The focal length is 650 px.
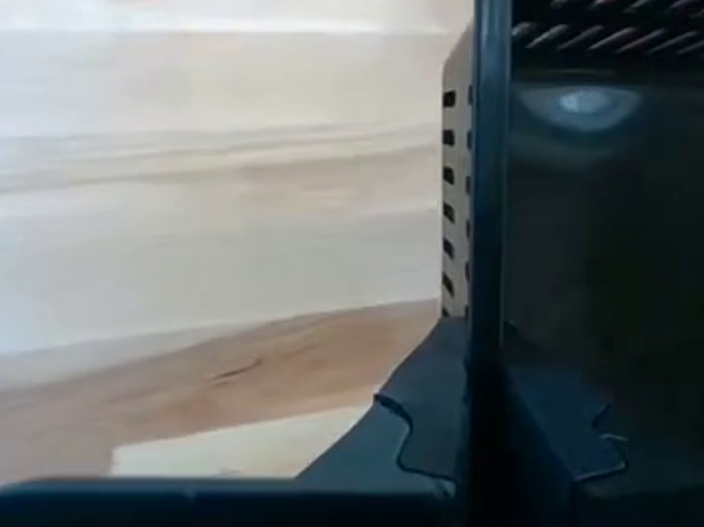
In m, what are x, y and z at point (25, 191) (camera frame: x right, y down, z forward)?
(-0.138, -0.031, 0.291)

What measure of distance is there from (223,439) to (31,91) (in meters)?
0.173

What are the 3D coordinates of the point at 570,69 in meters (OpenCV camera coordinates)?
(0.057, -0.051, 0.162)

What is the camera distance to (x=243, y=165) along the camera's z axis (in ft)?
1.004

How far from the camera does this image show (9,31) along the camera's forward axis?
0.293 meters

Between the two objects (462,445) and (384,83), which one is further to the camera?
(384,83)

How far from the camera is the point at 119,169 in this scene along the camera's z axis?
297 mm

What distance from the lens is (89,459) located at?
0.945ft

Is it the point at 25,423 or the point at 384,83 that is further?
the point at 384,83

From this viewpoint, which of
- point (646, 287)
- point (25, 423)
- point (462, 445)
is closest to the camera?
point (462, 445)

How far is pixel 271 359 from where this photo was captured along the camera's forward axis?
0.303 meters

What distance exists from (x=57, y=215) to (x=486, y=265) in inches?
9.80

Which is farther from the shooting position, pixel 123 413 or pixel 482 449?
pixel 123 413

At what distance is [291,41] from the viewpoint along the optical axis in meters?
0.314

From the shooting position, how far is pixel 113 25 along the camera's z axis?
300mm

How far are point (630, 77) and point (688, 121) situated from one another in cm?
2.1

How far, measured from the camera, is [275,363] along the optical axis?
30.3 centimetres

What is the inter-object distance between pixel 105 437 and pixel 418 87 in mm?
215

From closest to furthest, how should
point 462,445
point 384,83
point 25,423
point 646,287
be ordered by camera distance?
point 462,445, point 646,287, point 25,423, point 384,83

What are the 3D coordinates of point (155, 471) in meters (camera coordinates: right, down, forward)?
(-0.083, 0.089, 0.292)

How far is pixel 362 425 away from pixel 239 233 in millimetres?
242

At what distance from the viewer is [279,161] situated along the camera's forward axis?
1.015 ft

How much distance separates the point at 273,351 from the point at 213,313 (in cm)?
3.2
